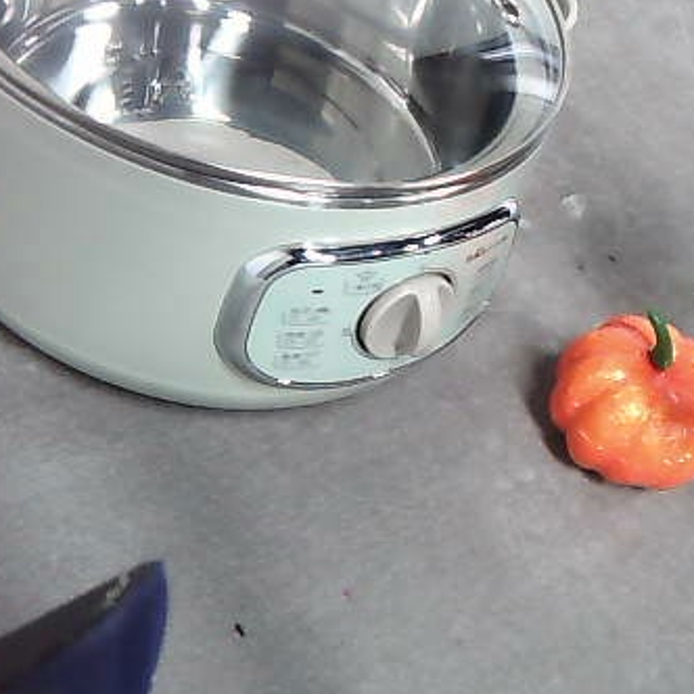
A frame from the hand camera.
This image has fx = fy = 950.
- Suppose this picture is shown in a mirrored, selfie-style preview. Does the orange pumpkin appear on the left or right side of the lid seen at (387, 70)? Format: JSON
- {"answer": "left"}
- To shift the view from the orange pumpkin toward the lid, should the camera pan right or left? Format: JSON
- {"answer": "left"}
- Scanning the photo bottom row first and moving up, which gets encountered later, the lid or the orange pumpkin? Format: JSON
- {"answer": "the lid"}
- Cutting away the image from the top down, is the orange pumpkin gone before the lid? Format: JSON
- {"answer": "no"}
